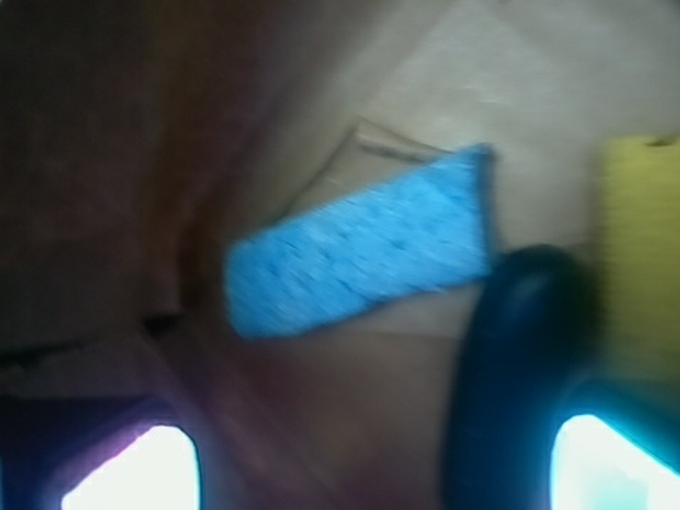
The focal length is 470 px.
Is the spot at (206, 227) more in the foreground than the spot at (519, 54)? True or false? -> False.
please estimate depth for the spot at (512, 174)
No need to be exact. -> I'd say 111 millimeters.
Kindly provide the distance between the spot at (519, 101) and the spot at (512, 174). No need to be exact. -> About 17 millimeters apart.
